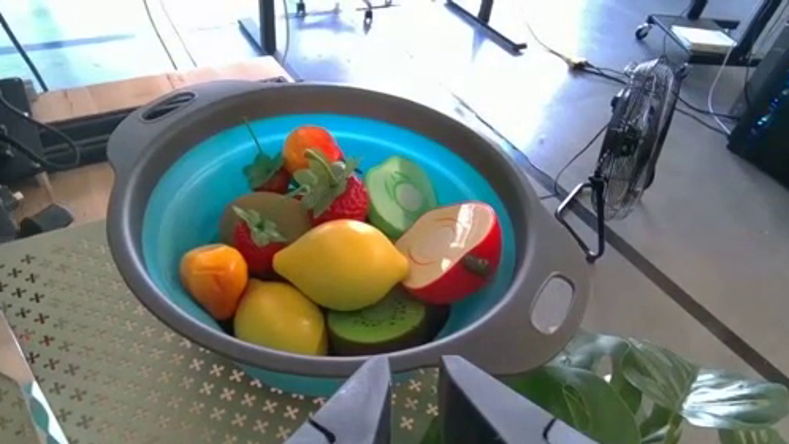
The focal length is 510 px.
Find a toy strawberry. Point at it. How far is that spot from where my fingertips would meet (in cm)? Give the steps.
Where the fingertips would meet: pixel (422, 373), depth ≈ 10.9 cm
Toy strawberry: pixel (333, 189), depth ≈ 25.1 cm
Ahead = object depth - fingertip depth = 25.1 - 10.9 = 14.2 cm
Right of the fingertips ≈ -3.0 cm
Down from the fingertips ≈ -6.6 cm
Straight-line distance = √(ahead² + right² + down²) = √(14.2² + (-3.0)² + (-6.6)²) = 15.9 cm
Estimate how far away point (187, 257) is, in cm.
23.4
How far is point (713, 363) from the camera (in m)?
1.580
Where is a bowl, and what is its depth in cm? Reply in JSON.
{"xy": [181, 149], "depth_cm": 26.4}
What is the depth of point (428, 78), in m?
2.661
